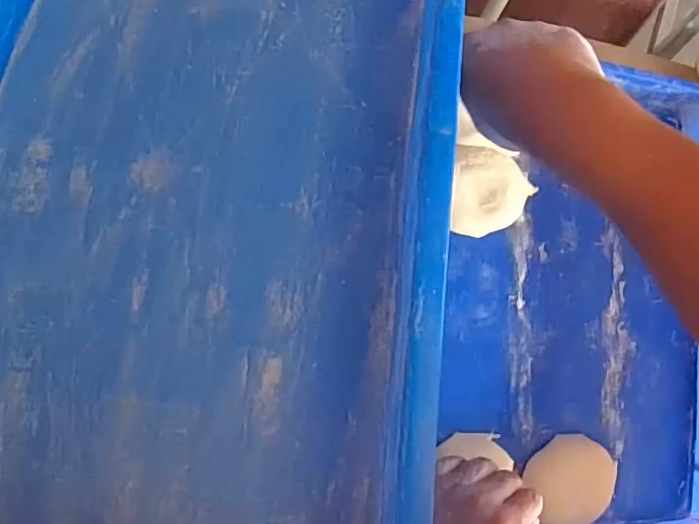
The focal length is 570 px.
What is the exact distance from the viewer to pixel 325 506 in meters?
0.266

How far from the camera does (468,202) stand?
1.662 ft

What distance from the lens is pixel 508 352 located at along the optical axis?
1.617 feet

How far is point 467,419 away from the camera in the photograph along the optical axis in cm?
47.8

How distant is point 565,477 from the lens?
0.457m

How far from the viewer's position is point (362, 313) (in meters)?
0.285

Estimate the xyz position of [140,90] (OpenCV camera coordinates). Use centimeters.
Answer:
(-12.9, -10.5, 31.5)

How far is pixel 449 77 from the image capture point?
242 mm

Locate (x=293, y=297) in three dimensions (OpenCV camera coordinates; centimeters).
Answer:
(-2.9, 1.8, 28.7)

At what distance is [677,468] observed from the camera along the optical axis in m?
0.462

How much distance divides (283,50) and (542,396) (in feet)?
1.207

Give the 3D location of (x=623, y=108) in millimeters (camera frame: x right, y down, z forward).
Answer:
(142, -87, 271)

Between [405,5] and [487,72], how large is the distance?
6.8cm

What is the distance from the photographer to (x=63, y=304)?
0.290 meters
